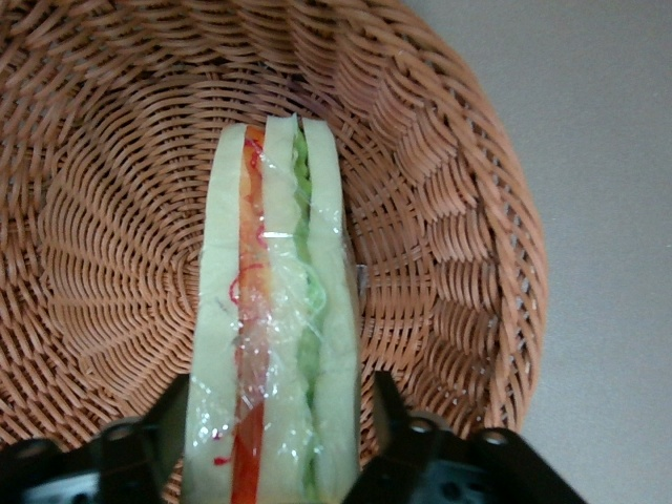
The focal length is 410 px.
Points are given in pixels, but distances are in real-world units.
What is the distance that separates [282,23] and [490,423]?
179 millimetres

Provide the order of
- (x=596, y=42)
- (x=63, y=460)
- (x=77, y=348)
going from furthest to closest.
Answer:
1. (x=77, y=348)
2. (x=596, y=42)
3. (x=63, y=460)

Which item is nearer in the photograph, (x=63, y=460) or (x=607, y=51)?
(x=63, y=460)

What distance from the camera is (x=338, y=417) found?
12.4 cm

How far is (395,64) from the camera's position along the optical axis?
0.15 m

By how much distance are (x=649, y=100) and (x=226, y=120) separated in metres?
0.19

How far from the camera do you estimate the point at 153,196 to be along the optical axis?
20.8cm

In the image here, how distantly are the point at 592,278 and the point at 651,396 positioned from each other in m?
0.07

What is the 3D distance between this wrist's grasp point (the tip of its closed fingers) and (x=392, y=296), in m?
0.06

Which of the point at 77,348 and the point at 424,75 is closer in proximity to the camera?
the point at 424,75

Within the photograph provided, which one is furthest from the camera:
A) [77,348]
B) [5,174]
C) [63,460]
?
[77,348]

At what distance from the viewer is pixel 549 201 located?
7.65 inches

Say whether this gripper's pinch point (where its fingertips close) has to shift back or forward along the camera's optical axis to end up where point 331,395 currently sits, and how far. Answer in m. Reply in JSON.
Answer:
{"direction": "back", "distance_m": 0.037}

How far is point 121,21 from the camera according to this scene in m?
0.17

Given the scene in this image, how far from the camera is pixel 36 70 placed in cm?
18.0

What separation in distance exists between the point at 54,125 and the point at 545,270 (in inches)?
9.07

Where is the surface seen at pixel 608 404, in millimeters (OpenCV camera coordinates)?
(140, 77, 210)

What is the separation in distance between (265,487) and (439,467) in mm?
48

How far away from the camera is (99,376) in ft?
0.77

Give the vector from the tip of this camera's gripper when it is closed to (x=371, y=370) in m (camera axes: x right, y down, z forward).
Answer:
(0.029, 0.005, 0.045)

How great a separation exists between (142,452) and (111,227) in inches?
5.79

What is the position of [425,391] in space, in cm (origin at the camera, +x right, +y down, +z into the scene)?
(4.3, 6.6, 20.0)

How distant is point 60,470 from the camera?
0.10 m

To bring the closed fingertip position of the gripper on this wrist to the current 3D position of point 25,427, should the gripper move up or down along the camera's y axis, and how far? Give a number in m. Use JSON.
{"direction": "down", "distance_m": 0.040}

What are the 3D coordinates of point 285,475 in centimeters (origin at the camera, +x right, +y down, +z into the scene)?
(-1.5, 6.0, 11.1)

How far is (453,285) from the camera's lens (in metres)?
0.18

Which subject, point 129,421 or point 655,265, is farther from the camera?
point 655,265
